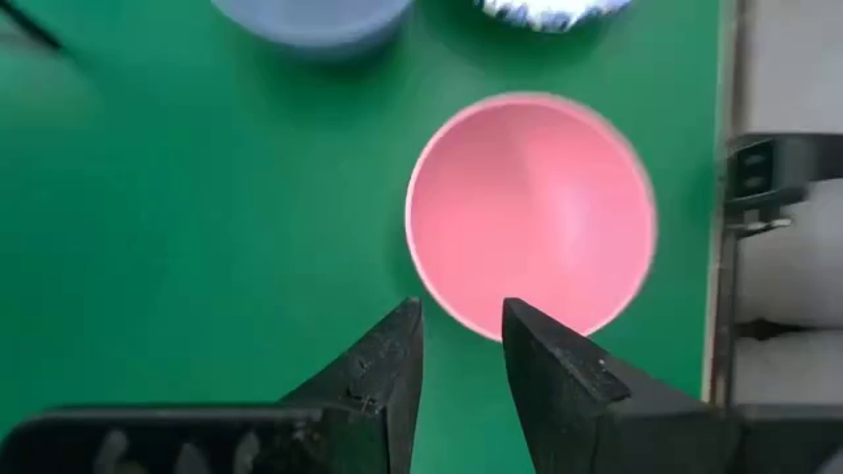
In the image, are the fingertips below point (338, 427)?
No.
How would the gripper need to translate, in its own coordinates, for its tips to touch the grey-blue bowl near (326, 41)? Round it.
Estimate: 7 cm to the left, 8 cm up and 18 cm forward.
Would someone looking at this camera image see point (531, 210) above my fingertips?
Yes.
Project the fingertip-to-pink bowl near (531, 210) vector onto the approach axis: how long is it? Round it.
Still 21 cm.
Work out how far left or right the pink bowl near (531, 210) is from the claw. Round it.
7 cm to the right to line up with the pink bowl near (531, 210).
